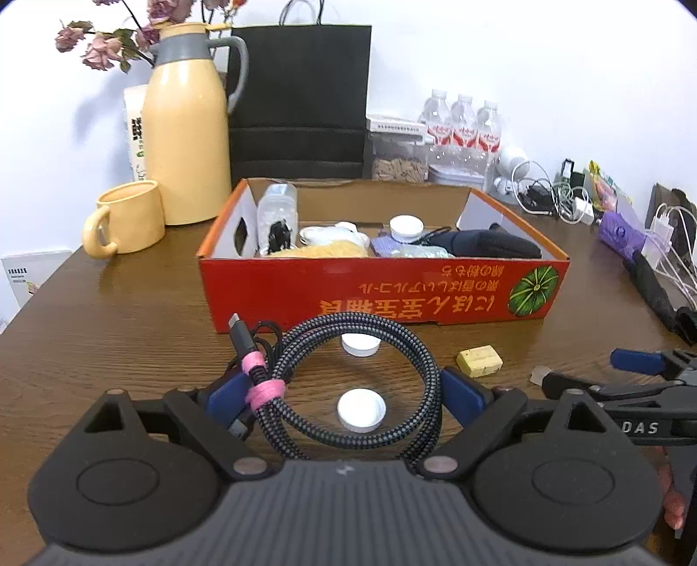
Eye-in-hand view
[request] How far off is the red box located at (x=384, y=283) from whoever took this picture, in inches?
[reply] 9.5 inches
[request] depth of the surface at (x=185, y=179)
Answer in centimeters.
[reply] 40.6 centimeters
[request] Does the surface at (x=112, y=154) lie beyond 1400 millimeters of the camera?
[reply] no
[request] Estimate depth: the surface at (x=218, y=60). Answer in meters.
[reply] 0.499 meters
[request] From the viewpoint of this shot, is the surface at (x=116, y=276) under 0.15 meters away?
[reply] no
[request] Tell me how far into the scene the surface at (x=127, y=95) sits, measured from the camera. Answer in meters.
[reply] 0.390 meters
